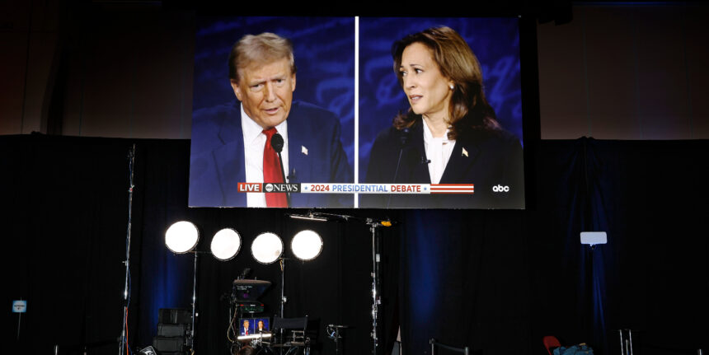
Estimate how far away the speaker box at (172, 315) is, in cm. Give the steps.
Edges: (158, 315), (192, 317)
Real span ≈ 36.8 cm
Span in pixels = √((192 - 158)² + (317 - 315)²) = 34 px
Focal length ≈ 530 px
Distance = focal length · real span / span in pixels = 530 · 36.8 / 34 = 573.6 cm
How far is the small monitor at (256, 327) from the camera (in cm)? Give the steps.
Edges: (238, 327), (270, 325)
Real span ≈ 33.7 cm
Span in pixels = √((270 - 238)² + (327 - 325)²) = 32 px
Distance = focal length · real span / span in pixels = 530 · 33.7 / 32 = 558.2 cm
